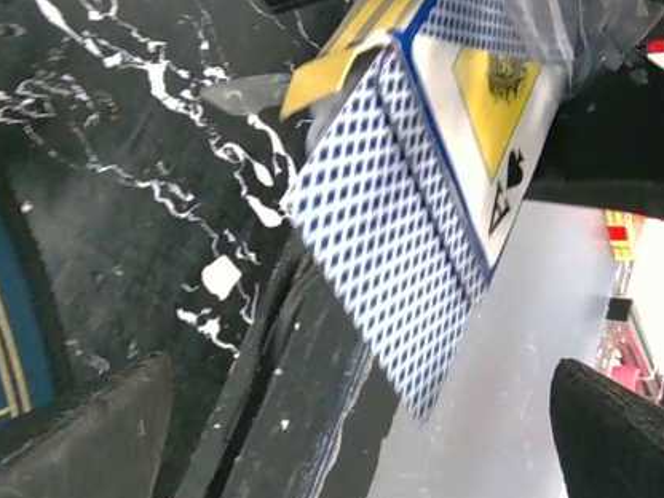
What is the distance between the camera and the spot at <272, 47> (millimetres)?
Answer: Approximately 343 millimetres.
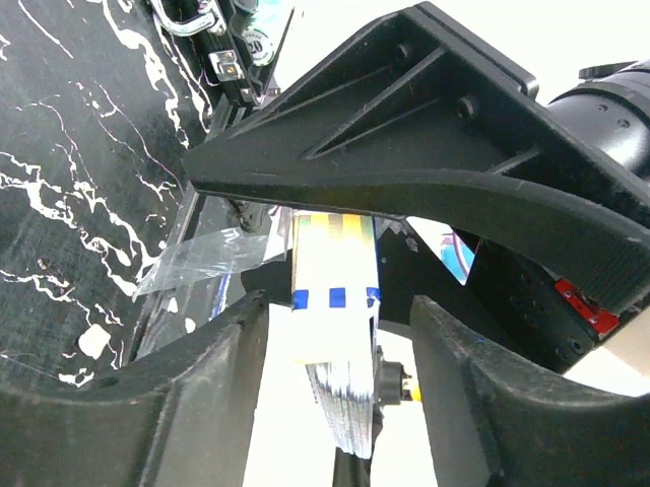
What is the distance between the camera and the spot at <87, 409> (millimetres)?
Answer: Approximately 46 millimetres.
